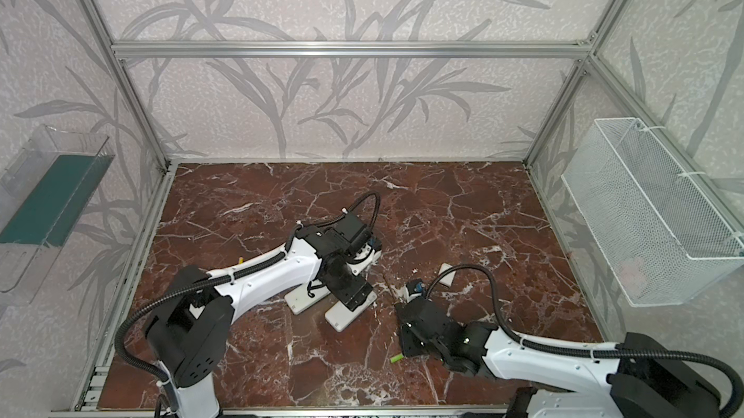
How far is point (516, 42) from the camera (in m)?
0.988
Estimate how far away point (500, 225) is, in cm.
109.9
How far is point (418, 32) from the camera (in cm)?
97.0
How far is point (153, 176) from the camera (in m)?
1.246
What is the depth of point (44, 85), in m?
0.780
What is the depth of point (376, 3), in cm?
91.4
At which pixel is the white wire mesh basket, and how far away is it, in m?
(656, 246), 0.789 m
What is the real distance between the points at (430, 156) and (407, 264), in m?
0.445
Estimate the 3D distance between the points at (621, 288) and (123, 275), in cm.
116.5
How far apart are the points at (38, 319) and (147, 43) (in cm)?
66.9
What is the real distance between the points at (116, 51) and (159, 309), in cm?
75.8
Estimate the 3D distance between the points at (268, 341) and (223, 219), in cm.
38.2
